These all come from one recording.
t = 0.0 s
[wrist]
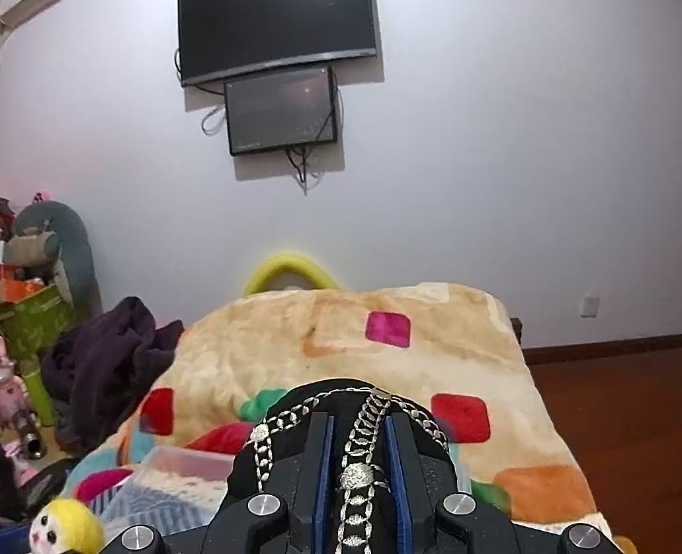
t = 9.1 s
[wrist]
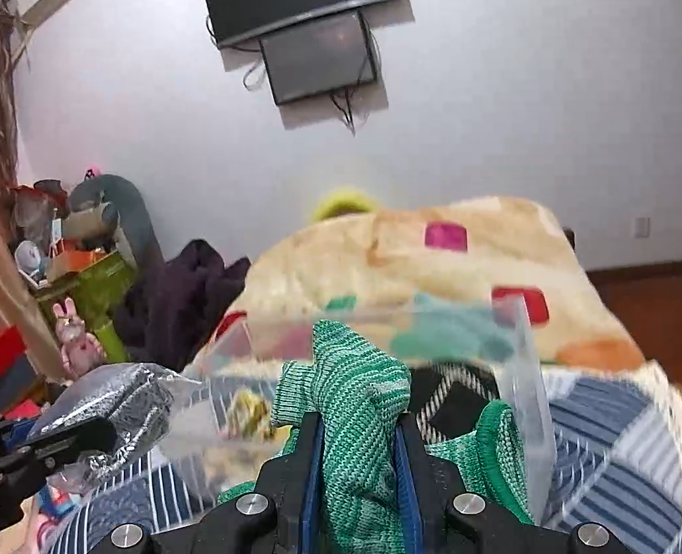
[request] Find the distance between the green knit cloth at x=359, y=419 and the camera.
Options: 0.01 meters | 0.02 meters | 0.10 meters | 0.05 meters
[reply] 0.10 meters
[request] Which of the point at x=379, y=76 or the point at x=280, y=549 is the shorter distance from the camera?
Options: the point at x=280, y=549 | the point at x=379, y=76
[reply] the point at x=280, y=549
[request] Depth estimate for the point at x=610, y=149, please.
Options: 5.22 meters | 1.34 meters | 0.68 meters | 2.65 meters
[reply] 1.34 meters
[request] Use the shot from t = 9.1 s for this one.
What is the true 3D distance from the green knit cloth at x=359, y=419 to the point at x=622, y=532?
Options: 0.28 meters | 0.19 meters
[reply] 0.19 meters
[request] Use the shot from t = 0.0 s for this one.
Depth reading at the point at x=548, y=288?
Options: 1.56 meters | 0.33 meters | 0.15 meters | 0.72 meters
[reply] 1.56 meters
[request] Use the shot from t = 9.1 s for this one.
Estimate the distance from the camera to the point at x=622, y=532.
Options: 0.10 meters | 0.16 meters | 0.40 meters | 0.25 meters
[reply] 0.16 meters
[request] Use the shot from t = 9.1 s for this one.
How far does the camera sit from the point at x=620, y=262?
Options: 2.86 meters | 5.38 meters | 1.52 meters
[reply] 1.52 meters
